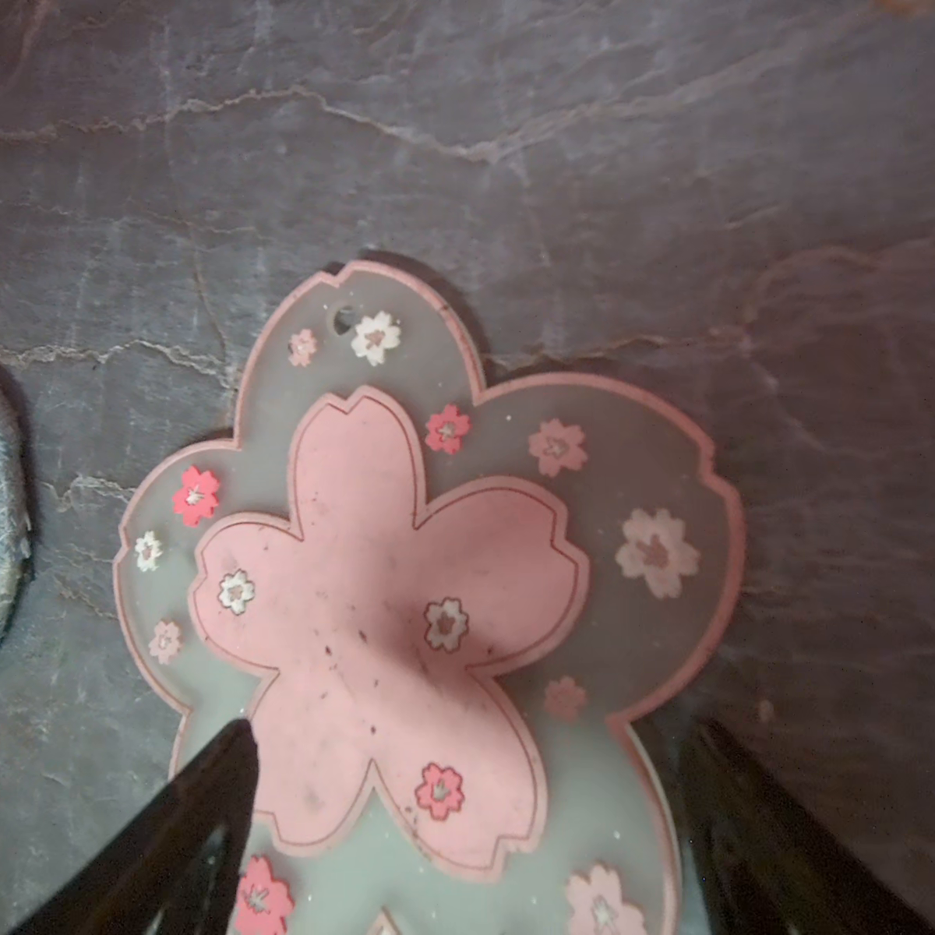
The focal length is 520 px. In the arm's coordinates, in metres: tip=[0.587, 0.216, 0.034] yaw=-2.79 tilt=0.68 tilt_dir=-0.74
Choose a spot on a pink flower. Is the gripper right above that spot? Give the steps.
Pink flower: at (195, 501)
Where the gripper would land: (484, 730)
Gap right in the picture ≈ -0.080 m
Gap up in the picture ≈ 0.045 m
Picture right, in the arm's axes = (cos(yaw), sin(yaw)) = (cos(-2.79), sin(-2.79)) = (-0.939, -0.344)
Picture up, in the arm's axes = (-sin(yaw), cos(yaw)) = (0.344, -0.939)
Move = gap right × picture right + gap up × picture up = -0.080 × (-0.939, -0.344) + 0.045 × (0.344, -0.939) = (0.091, -0.015) m
Target = tip + move = (0.587, 0.216) + (0.091, -0.015) = (0.678, 0.201) m
Distance to move = √(0.091² + (-0.015)²) = 0.092 m
Lined up (within 0.02 m)? 0.092 ≥ 0.02, so no
